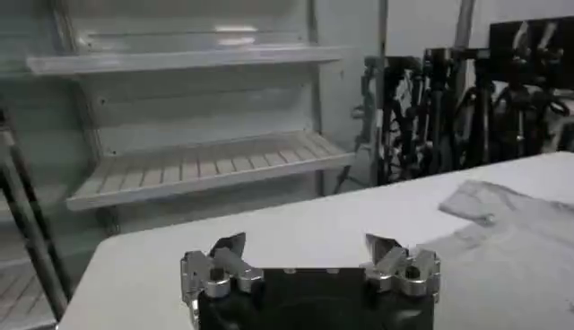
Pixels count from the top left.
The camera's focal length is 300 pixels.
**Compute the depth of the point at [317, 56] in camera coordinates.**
The camera is 36.6 inches from the point at [317, 56].

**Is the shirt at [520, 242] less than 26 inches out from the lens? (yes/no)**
Yes

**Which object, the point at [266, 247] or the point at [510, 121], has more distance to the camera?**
The point at [510, 121].

